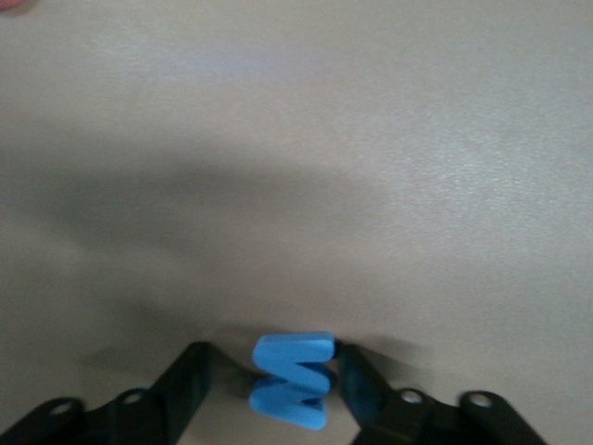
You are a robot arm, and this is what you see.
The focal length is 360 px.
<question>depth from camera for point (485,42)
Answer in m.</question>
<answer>0.130</answer>
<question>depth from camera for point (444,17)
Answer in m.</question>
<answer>0.129</answer>
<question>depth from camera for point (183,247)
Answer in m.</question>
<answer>0.145</answer>
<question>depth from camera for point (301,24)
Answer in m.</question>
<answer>0.132</answer>
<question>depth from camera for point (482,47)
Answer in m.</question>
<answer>0.130</answer>
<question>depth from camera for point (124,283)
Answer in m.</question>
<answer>0.148</answer>
